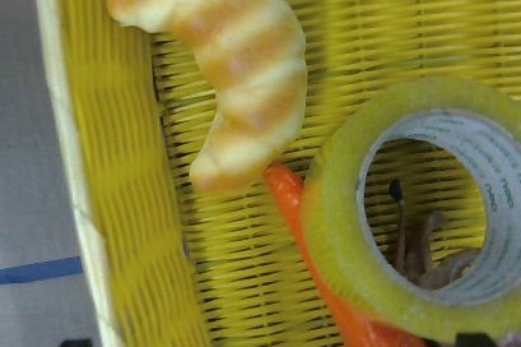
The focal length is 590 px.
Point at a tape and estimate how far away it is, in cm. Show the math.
Location: (517, 163)
Endpoints: (397, 326), (492, 89)
Span in pixels = √((492 − 397)² + (326 − 89)²) = 255 px
Actual span ≈ 10.9 cm
Depth = focal length × actual span / span in pixels = 590 × 10.9 / 255 = 25.2 cm
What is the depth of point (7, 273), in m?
0.320
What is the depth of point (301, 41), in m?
0.266
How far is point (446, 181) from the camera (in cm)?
31.0
